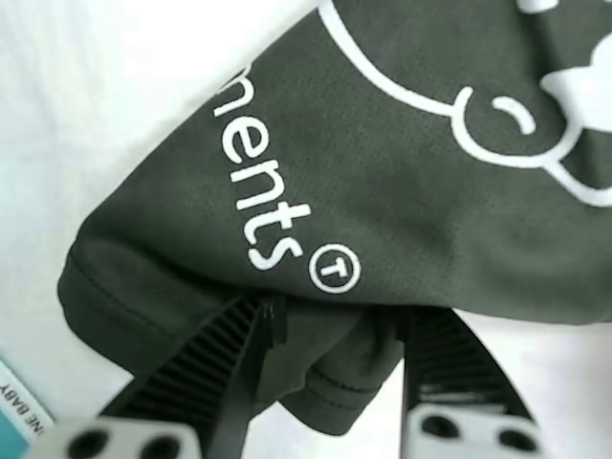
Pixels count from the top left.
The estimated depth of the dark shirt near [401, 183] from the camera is 10.7 centimetres.
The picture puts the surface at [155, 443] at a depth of 7.1 centimetres.
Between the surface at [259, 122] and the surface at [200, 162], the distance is 1.9 centimetres.
